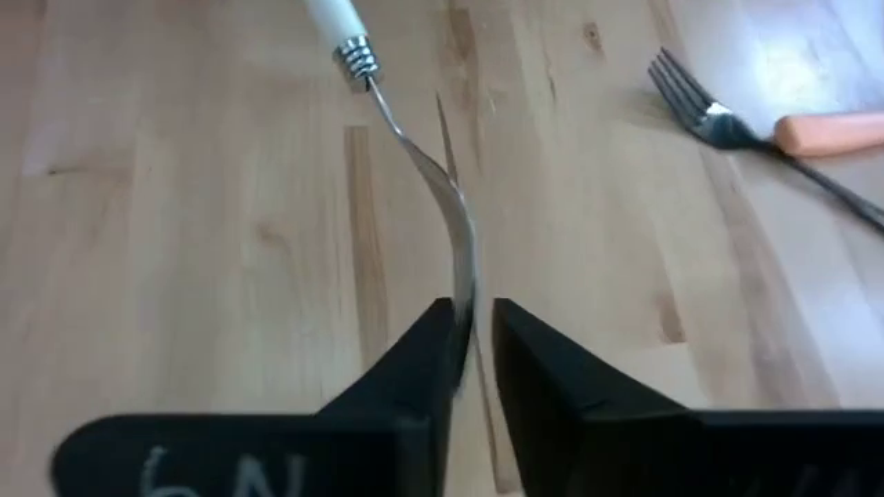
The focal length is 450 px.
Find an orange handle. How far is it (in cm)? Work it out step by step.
Pixel: (839, 133)
Opposite edges: (828, 115), (829, 155)
Size in pixels = sqrt((829 - 828)**2 + (155 - 115)**2) = 40 px
True size ~ 1.9 cm
Depth = focal length * true size / size in pixels = 450 * 1.9 / 40 = 21.4 cm
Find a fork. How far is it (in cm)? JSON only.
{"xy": [710, 122], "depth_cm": 21.3}
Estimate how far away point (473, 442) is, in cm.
16.5
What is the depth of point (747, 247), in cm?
19.9
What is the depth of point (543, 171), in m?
0.202
